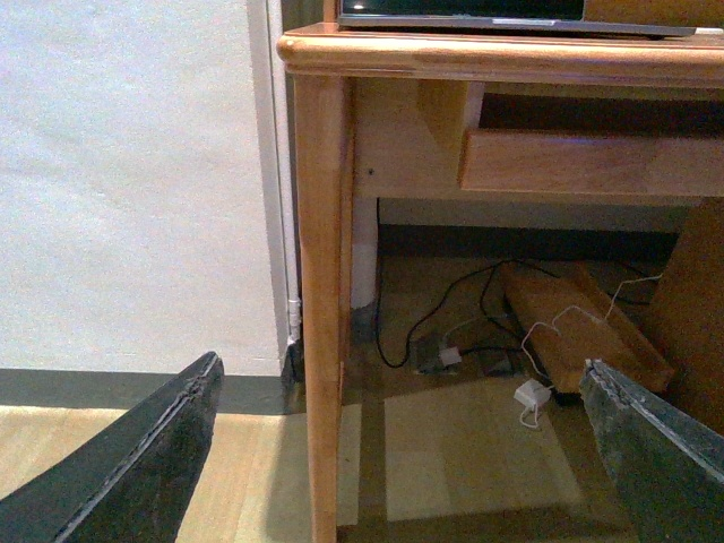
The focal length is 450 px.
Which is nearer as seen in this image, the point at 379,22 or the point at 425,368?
the point at 379,22

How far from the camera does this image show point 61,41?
585mm

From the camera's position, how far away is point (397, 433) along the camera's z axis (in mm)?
929

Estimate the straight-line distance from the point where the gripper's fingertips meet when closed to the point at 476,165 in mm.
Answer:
279

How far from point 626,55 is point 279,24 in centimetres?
47.5

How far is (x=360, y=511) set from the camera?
783mm

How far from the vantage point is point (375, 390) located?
3.384 ft

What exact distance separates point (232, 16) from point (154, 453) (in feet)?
2.08

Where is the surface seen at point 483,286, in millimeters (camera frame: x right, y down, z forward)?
(389, 28, 1441)

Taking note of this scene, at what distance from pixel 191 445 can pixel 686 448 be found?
8.6cm

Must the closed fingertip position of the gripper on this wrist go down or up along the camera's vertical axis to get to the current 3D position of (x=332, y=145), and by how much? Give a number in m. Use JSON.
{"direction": "up", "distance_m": 0.128}

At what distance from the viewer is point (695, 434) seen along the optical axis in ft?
0.25

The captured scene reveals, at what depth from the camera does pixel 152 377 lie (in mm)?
890

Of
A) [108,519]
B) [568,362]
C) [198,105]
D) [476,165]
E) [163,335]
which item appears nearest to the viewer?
[108,519]

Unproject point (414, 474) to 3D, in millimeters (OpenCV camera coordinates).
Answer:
(100, 370, 847)

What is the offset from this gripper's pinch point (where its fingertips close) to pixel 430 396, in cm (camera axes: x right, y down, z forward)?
(14.7, 24.7, 92.0)

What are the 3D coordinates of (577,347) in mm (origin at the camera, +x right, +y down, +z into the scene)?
(510, 165, 1060)

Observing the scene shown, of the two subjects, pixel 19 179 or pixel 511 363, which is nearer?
pixel 19 179

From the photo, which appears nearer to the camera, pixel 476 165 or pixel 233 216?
pixel 476 165

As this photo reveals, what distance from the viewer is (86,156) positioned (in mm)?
663

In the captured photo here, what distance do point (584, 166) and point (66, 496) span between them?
36.8 cm

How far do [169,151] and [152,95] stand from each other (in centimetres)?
7.8

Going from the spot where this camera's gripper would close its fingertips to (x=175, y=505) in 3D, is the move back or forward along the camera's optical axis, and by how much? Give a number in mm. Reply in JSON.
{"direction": "back", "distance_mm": 20}

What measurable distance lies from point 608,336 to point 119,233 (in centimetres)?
108.9

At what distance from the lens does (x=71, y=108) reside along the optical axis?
2.057 feet

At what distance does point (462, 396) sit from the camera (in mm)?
1025

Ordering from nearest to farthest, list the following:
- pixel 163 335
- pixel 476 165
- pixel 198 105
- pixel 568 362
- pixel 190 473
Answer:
pixel 190 473 → pixel 476 165 → pixel 198 105 → pixel 163 335 → pixel 568 362
